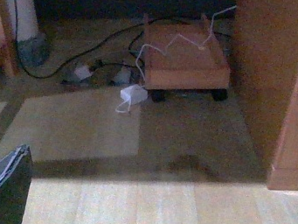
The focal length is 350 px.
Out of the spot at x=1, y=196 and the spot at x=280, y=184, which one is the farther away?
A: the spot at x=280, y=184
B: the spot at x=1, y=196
A: the spot at x=280, y=184
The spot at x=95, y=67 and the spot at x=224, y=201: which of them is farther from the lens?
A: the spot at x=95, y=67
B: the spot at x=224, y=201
A: the spot at x=95, y=67
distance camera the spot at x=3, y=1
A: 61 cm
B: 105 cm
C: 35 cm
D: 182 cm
B: 105 cm
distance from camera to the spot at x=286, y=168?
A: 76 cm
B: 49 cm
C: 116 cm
A: 76 cm
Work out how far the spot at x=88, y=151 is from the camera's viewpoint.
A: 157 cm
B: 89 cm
B: 89 cm
